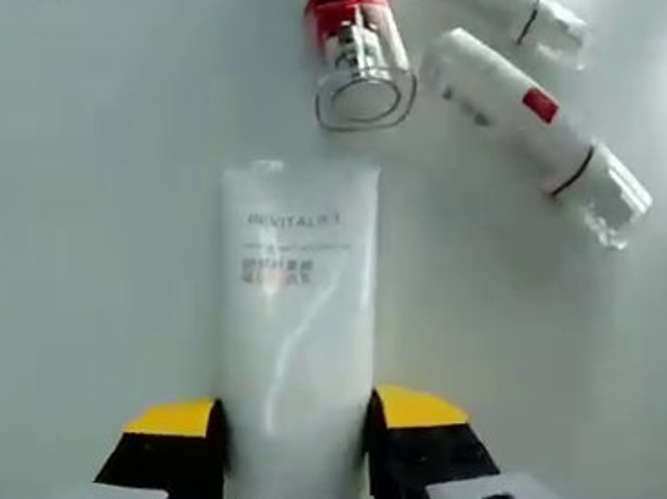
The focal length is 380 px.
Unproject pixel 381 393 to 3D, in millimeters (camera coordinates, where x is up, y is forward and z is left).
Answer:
(-42, 106, -14)

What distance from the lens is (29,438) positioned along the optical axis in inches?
4.22

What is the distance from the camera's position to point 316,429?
9.8 centimetres

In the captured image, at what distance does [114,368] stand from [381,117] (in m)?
0.145

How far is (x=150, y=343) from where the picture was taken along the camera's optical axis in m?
0.125

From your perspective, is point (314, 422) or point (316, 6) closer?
point (314, 422)

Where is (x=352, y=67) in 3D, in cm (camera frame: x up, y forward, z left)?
(6.8, 13.2, -0.8)

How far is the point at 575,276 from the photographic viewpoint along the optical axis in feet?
0.465

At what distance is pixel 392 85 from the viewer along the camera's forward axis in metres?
0.136

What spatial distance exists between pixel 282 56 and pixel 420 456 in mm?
168

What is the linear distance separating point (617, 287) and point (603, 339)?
0.026 meters

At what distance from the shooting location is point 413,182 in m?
0.148

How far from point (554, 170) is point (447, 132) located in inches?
1.95

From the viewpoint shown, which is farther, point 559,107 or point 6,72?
point 6,72

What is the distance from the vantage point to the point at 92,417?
0.114 metres

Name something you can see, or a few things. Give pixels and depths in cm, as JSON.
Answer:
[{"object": "white tube", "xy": [296, 330], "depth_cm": 10.7}, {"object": "table", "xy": [4, 204], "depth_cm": 13.4}, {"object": "red-collared bottle", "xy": [343, 15], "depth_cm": 13.0}]

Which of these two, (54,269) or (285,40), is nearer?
(54,269)

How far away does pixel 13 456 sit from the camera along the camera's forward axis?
0.103m
